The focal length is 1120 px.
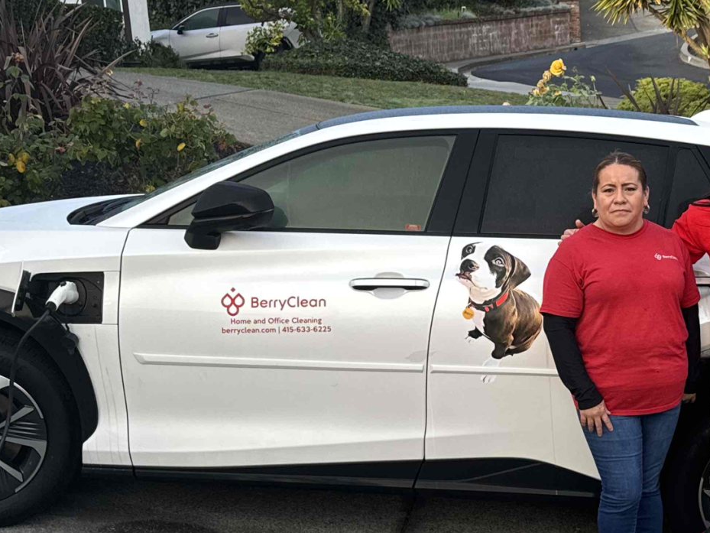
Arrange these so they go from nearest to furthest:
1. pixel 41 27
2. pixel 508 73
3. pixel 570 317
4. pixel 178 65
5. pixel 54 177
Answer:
pixel 570 317, pixel 54 177, pixel 41 27, pixel 178 65, pixel 508 73

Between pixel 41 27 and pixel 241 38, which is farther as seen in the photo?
pixel 241 38

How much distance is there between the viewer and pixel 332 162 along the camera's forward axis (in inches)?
157

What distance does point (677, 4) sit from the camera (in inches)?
505

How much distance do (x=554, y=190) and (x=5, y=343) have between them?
6.61ft

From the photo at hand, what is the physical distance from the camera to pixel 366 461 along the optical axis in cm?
389

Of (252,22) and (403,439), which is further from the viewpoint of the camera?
(252,22)

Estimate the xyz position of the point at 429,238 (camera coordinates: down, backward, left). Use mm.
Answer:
(-94, -3810, -256)

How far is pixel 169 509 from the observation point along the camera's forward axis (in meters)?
4.53

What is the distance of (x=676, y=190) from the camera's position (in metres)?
3.74

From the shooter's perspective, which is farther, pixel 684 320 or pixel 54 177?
pixel 54 177

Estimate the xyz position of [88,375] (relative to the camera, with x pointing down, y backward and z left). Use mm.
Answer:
(383, -4045, 928)

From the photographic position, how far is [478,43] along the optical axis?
33530 millimetres

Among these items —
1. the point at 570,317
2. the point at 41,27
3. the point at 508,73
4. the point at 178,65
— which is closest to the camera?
the point at 570,317

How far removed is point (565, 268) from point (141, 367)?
5.21 feet

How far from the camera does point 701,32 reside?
1393cm

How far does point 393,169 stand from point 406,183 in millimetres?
71

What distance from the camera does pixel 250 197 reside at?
3764mm

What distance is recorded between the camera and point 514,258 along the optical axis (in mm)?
3703

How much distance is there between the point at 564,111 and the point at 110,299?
5.72 feet

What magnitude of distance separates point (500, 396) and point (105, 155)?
4607 mm

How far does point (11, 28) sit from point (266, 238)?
19.5 feet

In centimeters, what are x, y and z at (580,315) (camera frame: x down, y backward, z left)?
(14, -324, -66)
